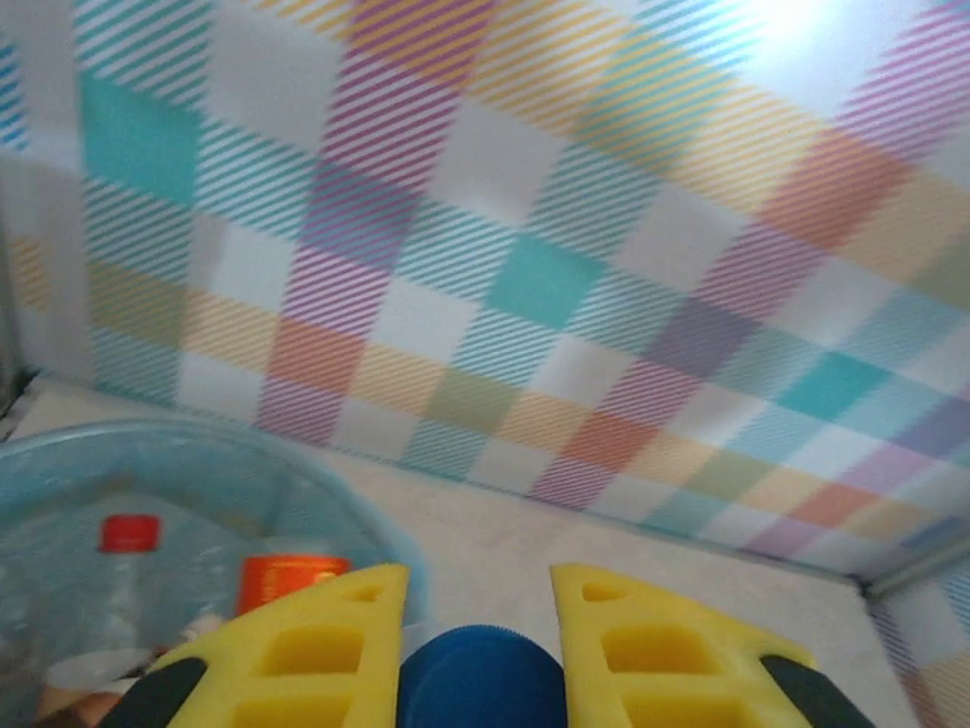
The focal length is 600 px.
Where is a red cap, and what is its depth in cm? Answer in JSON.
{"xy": [129, 533], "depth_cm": 33.3}
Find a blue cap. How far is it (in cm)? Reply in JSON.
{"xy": [482, 678], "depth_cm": 8.3}
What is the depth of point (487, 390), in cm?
64.8
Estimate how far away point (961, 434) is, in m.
0.691
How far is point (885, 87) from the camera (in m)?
0.423
